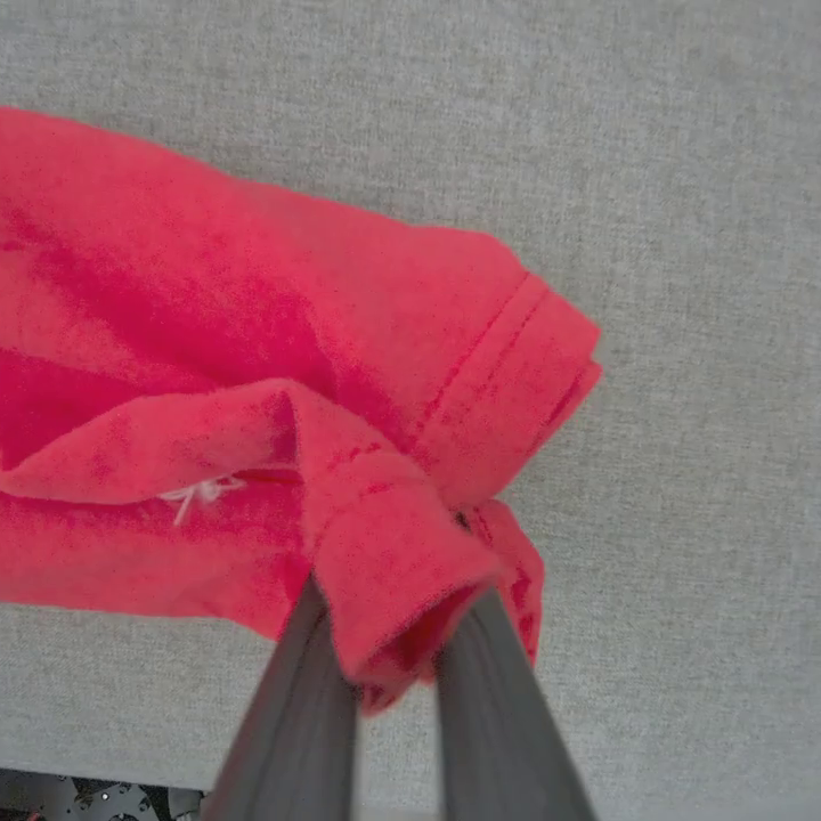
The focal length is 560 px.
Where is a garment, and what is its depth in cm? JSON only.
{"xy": [30, 328], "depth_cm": 13.4}
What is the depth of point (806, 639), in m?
0.181
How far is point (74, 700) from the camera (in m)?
0.167
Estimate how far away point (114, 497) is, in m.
0.127
